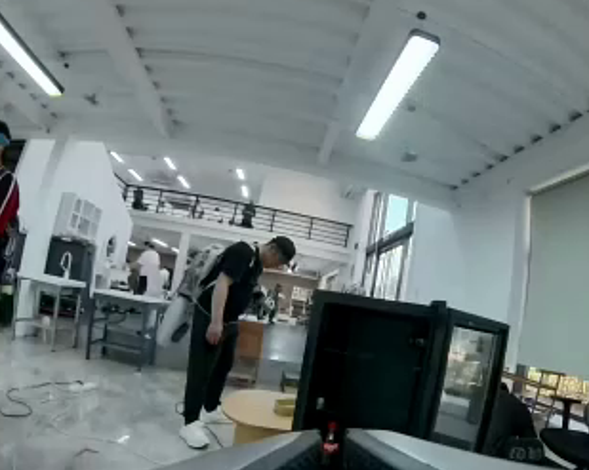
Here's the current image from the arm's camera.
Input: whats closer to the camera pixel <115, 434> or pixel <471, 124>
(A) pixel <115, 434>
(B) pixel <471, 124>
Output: A
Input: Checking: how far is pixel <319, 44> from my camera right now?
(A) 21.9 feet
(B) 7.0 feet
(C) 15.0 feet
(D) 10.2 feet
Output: B
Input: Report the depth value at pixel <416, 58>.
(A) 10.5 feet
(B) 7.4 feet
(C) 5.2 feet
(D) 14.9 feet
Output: C
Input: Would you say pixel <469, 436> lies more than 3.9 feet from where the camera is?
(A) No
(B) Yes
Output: A
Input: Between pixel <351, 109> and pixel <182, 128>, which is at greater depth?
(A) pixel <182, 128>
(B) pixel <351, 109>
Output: A
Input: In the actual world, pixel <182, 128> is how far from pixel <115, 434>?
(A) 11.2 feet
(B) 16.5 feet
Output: A
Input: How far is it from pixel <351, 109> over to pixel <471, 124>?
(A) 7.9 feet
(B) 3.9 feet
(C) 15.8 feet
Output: B
